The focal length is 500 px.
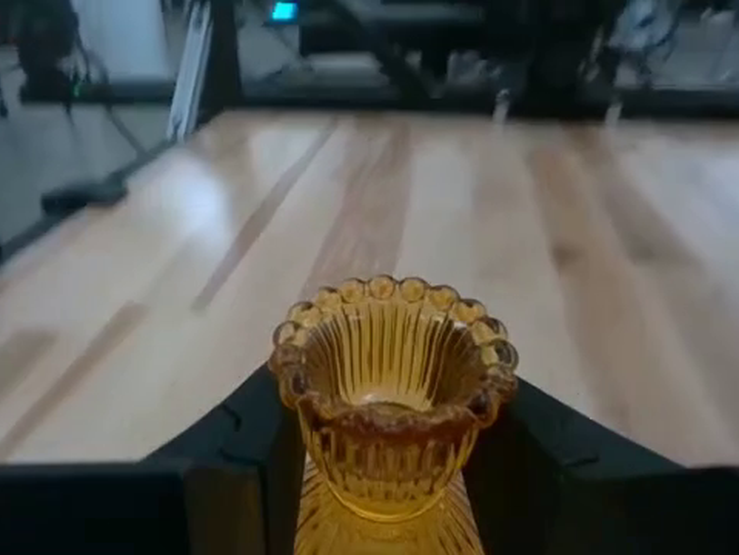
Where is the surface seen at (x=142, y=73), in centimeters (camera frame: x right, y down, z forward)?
(-29.1, -26.1, 61.6)

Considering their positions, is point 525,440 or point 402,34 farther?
point 402,34

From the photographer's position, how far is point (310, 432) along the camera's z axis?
7.6cm

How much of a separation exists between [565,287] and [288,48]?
1.704 ft

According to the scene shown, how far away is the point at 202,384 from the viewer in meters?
0.20

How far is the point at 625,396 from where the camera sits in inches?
7.93

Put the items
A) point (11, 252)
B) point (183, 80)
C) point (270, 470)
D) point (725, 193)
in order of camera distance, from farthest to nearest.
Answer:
point (183, 80)
point (725, 193)
point (11, 252)
point (270, 470)

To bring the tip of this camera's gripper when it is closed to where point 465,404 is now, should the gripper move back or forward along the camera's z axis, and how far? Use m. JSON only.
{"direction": "back", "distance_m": 0.036}

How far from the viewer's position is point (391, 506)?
83mm

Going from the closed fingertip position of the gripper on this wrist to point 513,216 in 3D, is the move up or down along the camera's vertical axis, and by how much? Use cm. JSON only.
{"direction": "up", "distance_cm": 5.9}

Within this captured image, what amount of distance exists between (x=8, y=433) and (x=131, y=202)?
0.22 meters

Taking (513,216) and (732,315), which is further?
(513,216)

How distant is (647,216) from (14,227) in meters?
0.43

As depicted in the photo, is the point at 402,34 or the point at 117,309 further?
the point at 402,34

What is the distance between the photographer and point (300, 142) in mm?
476

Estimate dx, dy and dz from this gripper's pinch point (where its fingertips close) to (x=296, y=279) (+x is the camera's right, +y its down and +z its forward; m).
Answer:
(-0.043, -0.018, 0.164)

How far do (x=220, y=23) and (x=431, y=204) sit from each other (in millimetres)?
345

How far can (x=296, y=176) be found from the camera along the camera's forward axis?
0.41m

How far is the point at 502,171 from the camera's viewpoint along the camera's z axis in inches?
15.91

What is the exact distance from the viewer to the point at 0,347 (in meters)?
0.22

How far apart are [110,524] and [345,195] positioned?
347 mm

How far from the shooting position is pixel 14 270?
28.2 centimetres

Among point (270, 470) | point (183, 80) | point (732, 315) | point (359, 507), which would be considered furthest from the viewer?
point (183, 80)

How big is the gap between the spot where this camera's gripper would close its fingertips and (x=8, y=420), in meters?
0.17

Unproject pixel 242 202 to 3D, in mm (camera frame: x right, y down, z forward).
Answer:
(-94, -55, 363)

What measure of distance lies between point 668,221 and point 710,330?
0.12 m

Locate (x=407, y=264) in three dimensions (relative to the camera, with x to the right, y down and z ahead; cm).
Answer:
(2.1, -0.7, 28.8)
